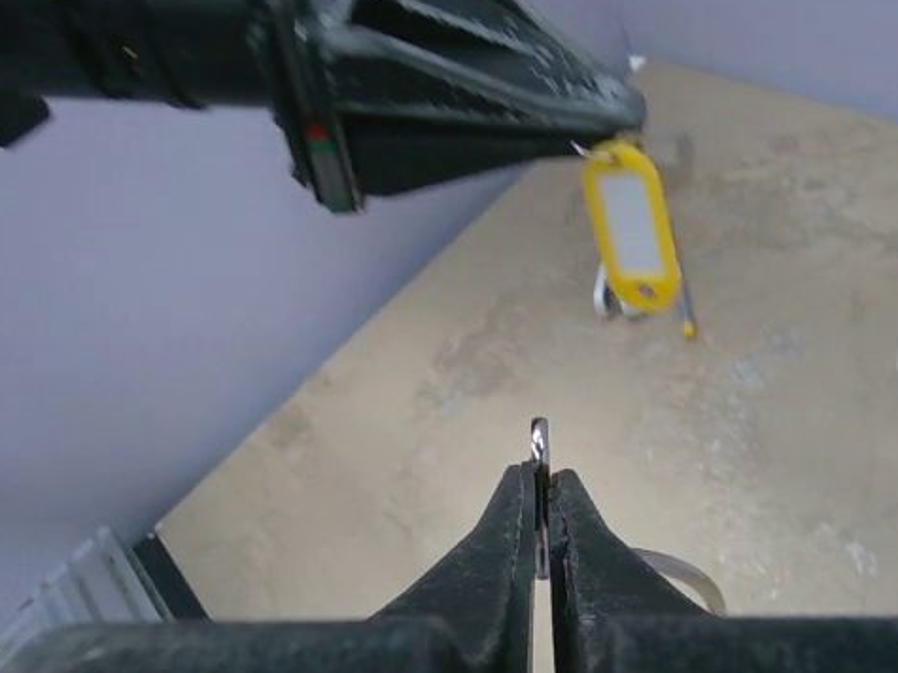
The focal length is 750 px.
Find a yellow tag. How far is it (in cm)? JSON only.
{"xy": [622, 189], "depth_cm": 19.5}
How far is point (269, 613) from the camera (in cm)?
58.4
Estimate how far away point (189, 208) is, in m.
0.601
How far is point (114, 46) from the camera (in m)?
0.202
